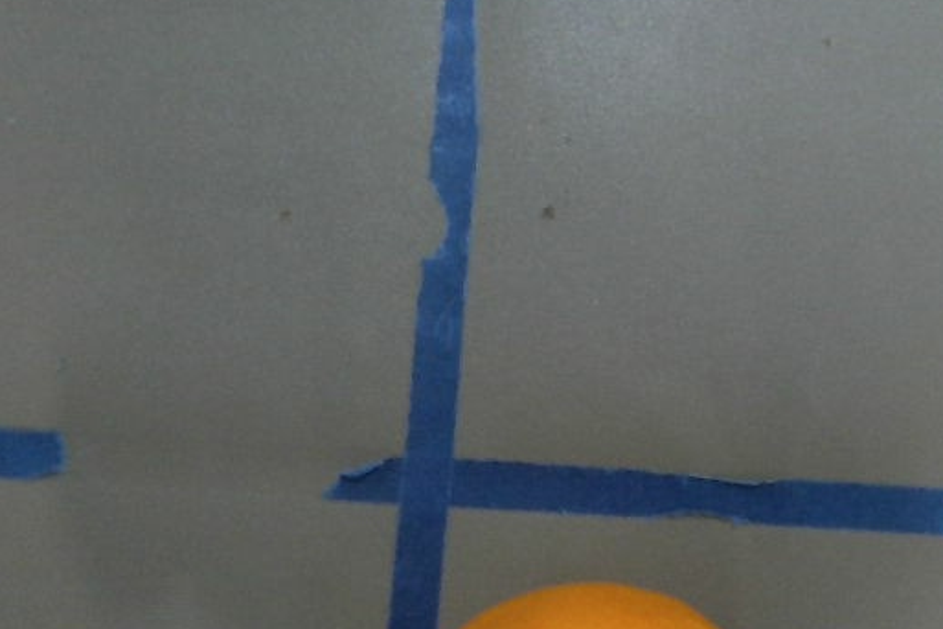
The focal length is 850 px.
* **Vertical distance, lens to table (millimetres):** 178
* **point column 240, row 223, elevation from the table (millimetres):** 0
